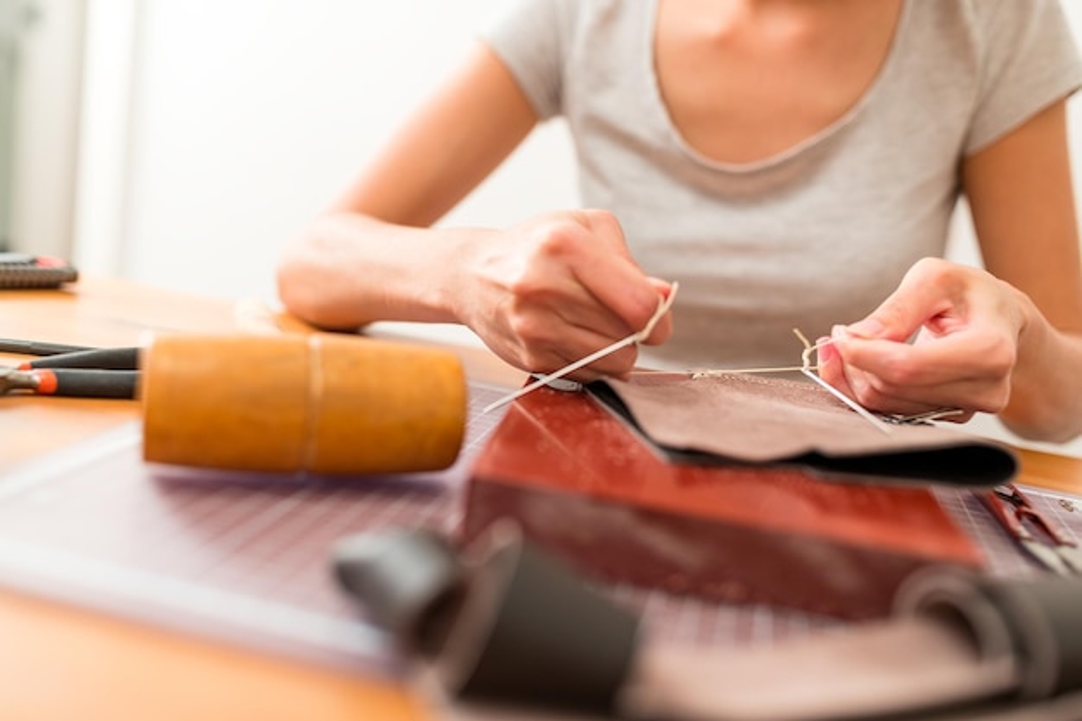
Lengthwise, the brown leather at <795, 431> comes in at around 180 millimetres.
